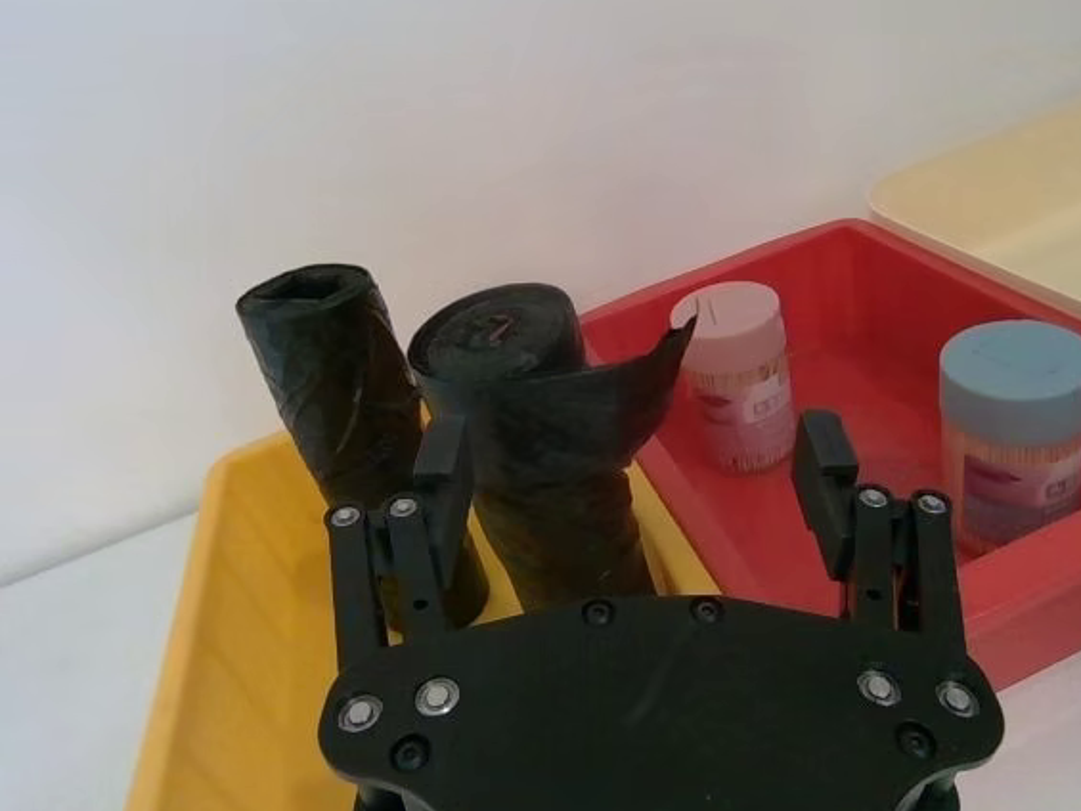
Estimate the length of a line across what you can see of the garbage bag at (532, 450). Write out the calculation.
Real size ≈ 9.4 cm
Edge pixels: (512, 581), (558, 288)
Size in the image = √((558 - 512)² + (581 - 288)²) = 297 px
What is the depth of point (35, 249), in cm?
37.2
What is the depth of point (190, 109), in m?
0.365
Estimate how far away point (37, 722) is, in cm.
35.7
